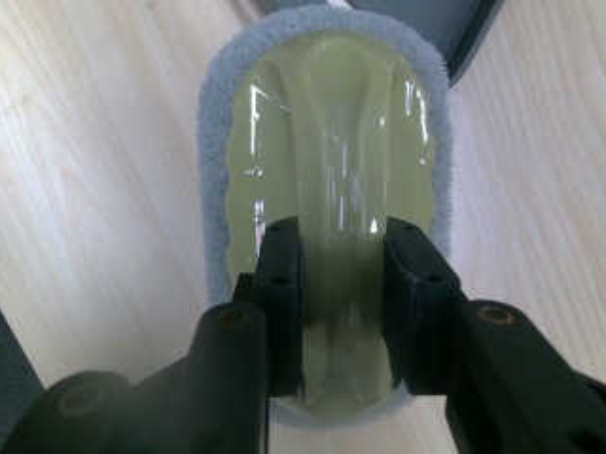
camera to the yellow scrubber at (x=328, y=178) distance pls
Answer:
4 inches or so.
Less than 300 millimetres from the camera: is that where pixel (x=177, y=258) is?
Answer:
yes
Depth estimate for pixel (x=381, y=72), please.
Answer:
Somewhere near 4 inches.
